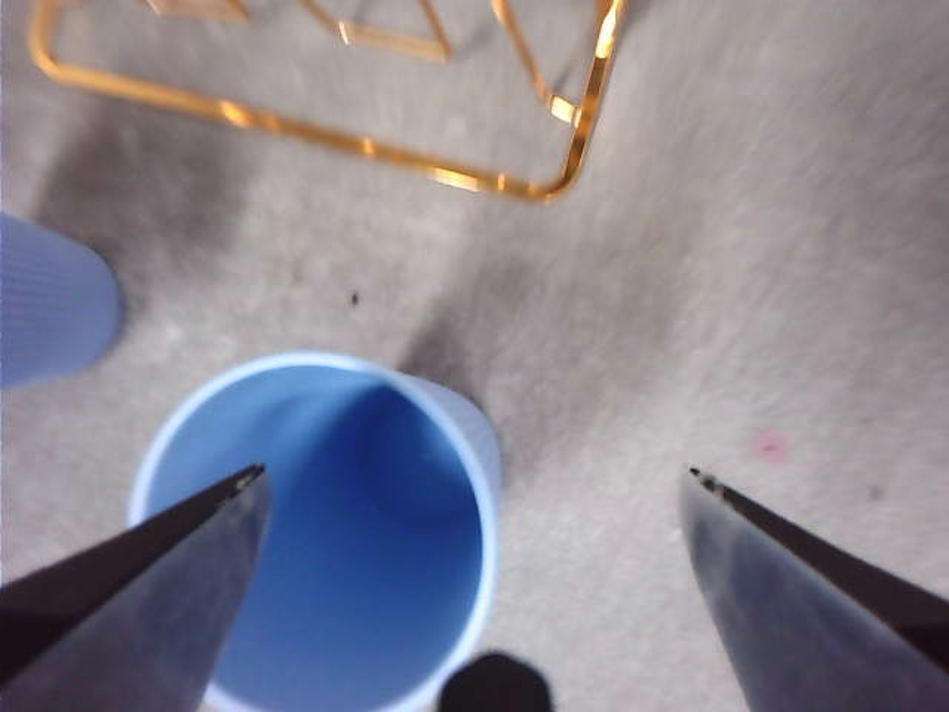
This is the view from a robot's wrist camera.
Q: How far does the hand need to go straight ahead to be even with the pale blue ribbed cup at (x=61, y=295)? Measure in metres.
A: 0.121
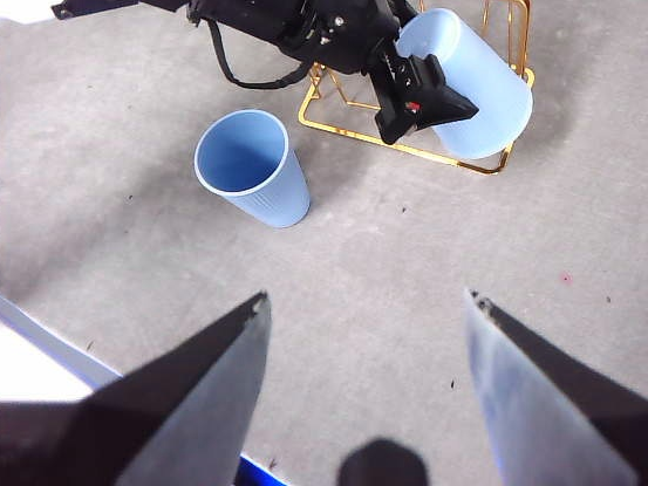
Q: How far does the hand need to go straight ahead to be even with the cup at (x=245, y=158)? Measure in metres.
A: 0.380
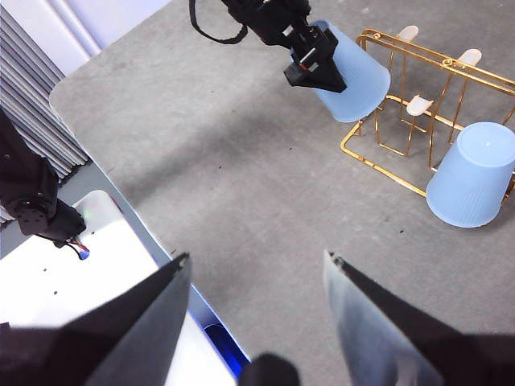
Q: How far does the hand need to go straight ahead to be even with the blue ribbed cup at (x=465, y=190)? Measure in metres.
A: 0.251
